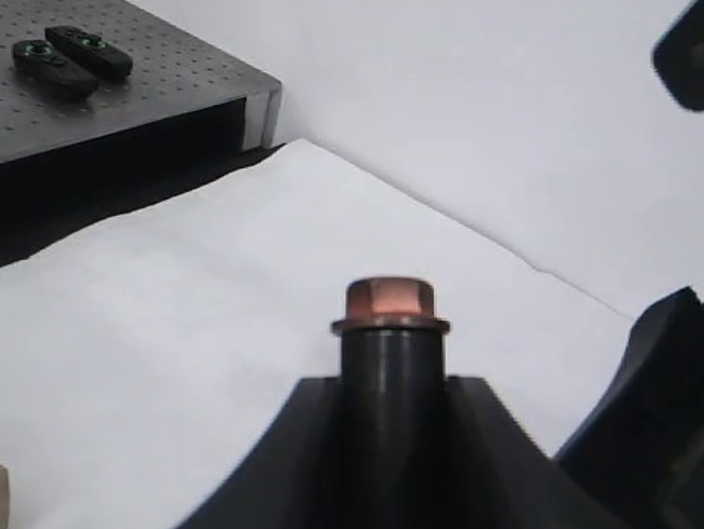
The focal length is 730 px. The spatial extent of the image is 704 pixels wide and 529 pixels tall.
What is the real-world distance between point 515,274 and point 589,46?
0.227 m

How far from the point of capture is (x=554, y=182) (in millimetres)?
700

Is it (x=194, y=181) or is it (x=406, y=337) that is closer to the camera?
(x=406, y=337)

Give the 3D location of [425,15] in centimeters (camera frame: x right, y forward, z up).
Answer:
(7.2, 70.0, 24.2)

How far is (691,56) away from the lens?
0.156 m

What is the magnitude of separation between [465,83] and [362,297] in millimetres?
628

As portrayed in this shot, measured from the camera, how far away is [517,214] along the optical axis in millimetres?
736

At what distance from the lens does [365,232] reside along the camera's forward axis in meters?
0.717

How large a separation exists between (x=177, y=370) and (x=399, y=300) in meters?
0.428

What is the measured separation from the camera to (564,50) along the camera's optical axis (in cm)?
64.0

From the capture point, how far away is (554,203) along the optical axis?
70.9cm

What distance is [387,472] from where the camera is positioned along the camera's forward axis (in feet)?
0.348

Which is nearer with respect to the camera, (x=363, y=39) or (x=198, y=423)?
(x=198, y=423)

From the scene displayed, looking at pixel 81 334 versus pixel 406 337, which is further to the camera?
pixel 81 334

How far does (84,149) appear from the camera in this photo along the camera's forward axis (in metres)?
0.635

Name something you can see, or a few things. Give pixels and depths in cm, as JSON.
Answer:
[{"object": "held bolt", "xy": [390, 302], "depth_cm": 11.4}, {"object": "matte sleeve", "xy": [390, 408], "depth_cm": 10.8}, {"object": "bolted sleeve", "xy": [390, 444], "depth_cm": 10.7}]

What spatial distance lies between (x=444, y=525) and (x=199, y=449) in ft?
1.266

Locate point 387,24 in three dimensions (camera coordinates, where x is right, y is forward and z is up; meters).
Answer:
(0.036, 0.728, 0.243)
